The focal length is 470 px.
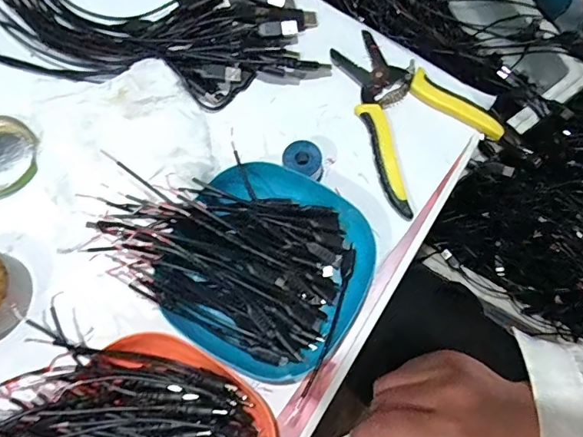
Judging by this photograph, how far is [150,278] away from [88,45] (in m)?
0.22

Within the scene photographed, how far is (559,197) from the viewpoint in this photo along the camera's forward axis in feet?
2.06

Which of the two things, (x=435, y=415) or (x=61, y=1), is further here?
(x=61, y=1)

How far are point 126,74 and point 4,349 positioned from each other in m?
0.23

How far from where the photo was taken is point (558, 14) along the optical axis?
730mm

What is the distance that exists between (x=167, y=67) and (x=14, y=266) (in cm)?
19.0

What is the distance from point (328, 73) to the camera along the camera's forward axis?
411 millimetres

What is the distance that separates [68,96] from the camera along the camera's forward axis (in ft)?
1.33

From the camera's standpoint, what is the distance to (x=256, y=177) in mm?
367

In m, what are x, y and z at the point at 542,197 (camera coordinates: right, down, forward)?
(0.358, -0.029, 0.643)

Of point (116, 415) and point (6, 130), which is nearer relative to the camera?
point (116, 415)

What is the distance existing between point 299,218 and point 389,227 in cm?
7.6

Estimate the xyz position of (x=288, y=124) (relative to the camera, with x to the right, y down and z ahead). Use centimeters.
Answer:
(-0.2, -8.0, 40.4)

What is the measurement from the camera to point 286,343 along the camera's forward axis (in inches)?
12.82

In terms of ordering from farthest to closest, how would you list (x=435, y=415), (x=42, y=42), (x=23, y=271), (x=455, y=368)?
1. (x=42, y=42)
2. (x=23, y=271)
3. (x=455, y=368)
4. (x=435, y=415)

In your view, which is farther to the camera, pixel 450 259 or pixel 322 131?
pixel 450 259

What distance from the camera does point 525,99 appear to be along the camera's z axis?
598mm

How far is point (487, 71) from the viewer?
61.1cm

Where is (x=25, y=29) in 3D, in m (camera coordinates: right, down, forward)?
(-0.228, -0.164, 0.434)

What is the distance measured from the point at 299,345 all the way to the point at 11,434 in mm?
177

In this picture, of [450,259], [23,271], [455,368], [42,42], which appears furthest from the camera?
[450,259]

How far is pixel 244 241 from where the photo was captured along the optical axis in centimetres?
33.9

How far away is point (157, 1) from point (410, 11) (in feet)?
1.15
